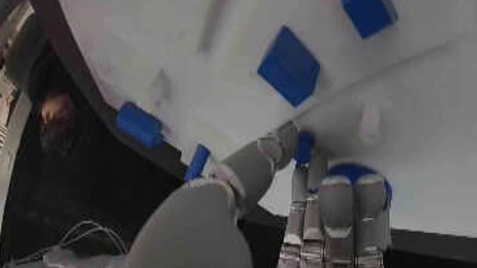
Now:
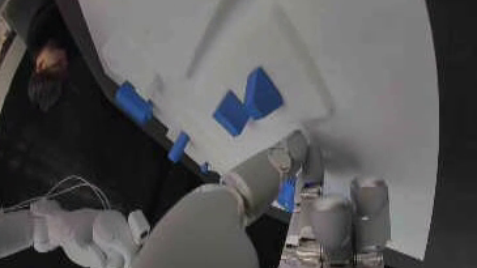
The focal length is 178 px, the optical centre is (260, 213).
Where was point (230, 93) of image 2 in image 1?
[281, 36]
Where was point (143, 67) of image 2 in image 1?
[141, 67]
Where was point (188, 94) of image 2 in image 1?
[205, 83]
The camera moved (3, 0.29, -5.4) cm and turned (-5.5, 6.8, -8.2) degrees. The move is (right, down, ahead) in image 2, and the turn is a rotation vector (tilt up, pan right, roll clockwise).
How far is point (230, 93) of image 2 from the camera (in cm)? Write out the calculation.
In image 1: (281, 36)
Lens distortion: too large to triangulate
Estimated depth ≈ 10.8 cm
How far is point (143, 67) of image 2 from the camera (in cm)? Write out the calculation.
In image 1: (141, 67)
Lens distortion: too large to triangulate
Estimated depth ≈ 14.5 cm
